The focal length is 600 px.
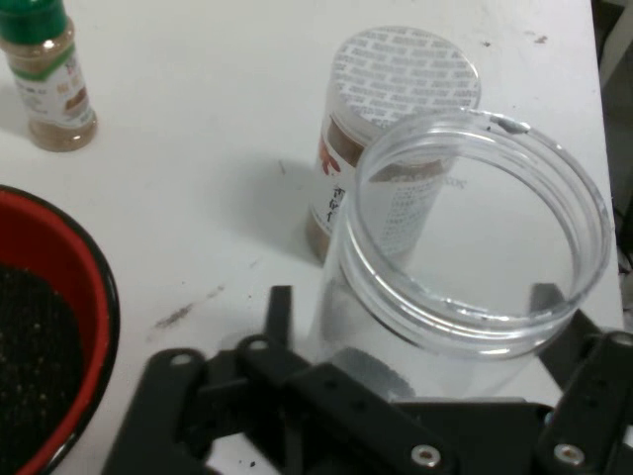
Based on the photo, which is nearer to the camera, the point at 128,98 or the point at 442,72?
the point at 442,72

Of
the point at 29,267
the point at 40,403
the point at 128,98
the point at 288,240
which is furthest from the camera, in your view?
the point at 128,98

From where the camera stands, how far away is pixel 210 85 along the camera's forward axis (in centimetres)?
40.5

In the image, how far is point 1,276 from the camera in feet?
0.93

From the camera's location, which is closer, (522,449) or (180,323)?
(522,449)

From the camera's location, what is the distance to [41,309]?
0.28 meters

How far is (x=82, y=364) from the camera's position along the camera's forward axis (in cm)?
26.9

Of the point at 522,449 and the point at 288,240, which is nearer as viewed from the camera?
the point at 522,449

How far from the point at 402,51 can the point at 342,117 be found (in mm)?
42

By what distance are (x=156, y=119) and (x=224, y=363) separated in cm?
27.8

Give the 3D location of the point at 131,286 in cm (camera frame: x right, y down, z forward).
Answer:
(-9.9, 2.6, 31.8)

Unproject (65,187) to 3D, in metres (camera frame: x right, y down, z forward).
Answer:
(-0.145, -0.028, 0.348)

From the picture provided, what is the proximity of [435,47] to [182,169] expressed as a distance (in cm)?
17.2

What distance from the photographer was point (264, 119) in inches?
15.53

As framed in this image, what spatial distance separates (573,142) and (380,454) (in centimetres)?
37.5

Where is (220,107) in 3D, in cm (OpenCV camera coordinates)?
(-6.4, -8.6, 39.6)

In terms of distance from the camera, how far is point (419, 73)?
25.6 centimetres

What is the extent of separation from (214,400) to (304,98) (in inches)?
12.18

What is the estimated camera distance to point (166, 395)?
4.69 inches

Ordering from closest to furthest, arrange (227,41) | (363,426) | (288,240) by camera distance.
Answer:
1. (363,426)
2. (288,240)
3. (227,41)

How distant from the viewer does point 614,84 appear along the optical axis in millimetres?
1325

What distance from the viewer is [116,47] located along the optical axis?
0.41 metres

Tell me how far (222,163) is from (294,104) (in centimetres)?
7.1
